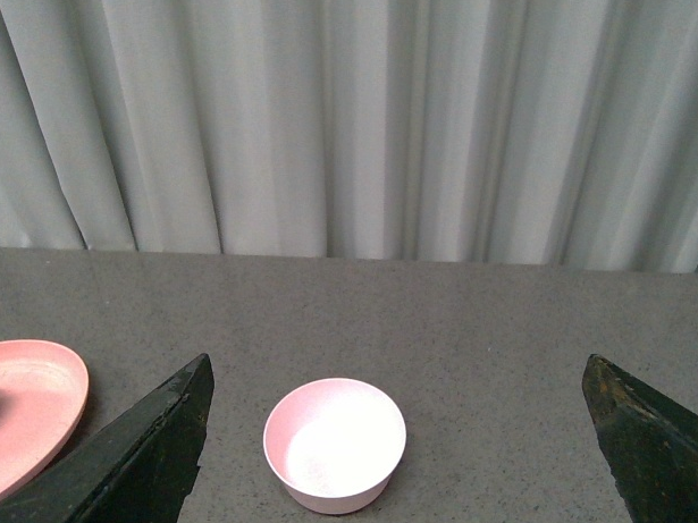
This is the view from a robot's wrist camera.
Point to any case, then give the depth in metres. I can't tell, because I don't see any case.
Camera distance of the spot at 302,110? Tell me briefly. Depth: 0.622 meters.
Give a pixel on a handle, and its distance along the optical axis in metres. There isn't a handle in this view.
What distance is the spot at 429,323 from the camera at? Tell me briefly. The spot at 429,323 sits about 0.584 meters away.
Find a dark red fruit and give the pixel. I can't answer that: there isn't a dark red fruit in the photo.
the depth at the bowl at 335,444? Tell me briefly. 0.425 meters from the camera.
